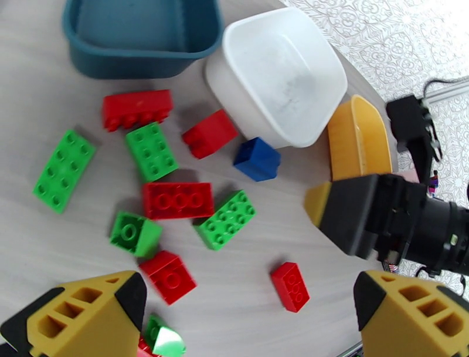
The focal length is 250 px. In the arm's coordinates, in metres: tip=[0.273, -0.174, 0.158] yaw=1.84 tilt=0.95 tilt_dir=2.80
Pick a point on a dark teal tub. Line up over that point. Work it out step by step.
Dark teal tub: at (135, 64)
Where the gripper would land: (146, 259)
Error right in the image ≈ -0.039 m
Error up in the image ≈ 0.159 m
Image right, in the arm's axes = (cos(yaw), sin(yaw)) = (cos(1.84), sin(1.84)) = (-0.266, 0.964)
Image up, in the arm's axes = (-sin(yaw), cos(yaw)) = (-0.964, -0.266)
Move = error right · image right + error up · image up = -0.039 · (-0.266, 0.964) + 0.159 · (-0.964, -0.266) = (-0.143, -0.080) m
Target = tip + move = (0.273, -0.174) + (-0.143, -0.080) = (0.130, -0.254) m
Length of the move = √((-0.143)² + (-0.080)²) = 0.164 m
Already lined up (within 0.02 m)? 0.164 ≥ 0.02, so no
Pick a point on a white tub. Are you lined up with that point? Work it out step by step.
White tub: at (281, 76)
Where the gripper would land: (146, 259)
Error right in the image ≈ 0.185 m
Error up in the image ≈ 0.263 m
Image right, in the arm's axes = (cos(yaw), sin(yaw)) = (cos(1.84), sin(1.84)) = (-0.266, 0.964)
Image up, in the arm's axes = (-sin(yaw), cos(yaw)) = (-0.964, -0.266)
Move = error right · image right + error up · image up = 0.185 · (-0.266, 0.964) + 0.263 · (-0.964, -0.266) = (-0.303, 0.108) m
Target = tip + move = (0.273, -0.174) + (-0.303, 0.108) = (-0.030, -0.066) m
Length of the move = √((-0.303)² + 0.108²) = 0.322 m
Lined up (within 0.02 m)? 0.322 ≥ 0.02, so no
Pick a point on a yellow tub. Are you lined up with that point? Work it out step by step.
Yellow tub: at (357, 138)
Where the gripper would land: (146, 259)
Error right in the image ≈ 0.282 m
Error up in the image ≈ 0.164 m
Image right, in the arm's axes = (cos(yaw), sin(yaw)) = (cos(1.84), sin(1.84)) = (-0.266, 0.964)
Image up, in the arm's axes = (-sin(yaw), cos(yaw)) = (-0.964, -0.266)
Move = error right · image right + error up · image up = 0.282 · (-0.266, 0.964) + 0.164 · (-0.964, -0.266) = (-0.233, 0.228) m
Target = tip + move = (0.273, -0.174) + (-0.233, 0.228) = (0.040, 0.054) m
Length of the move = √((-0.233)² + 0.228²) = 0.326 m
Lined up (within 0.02 m)? 0.326 ≥ 0.02, so no
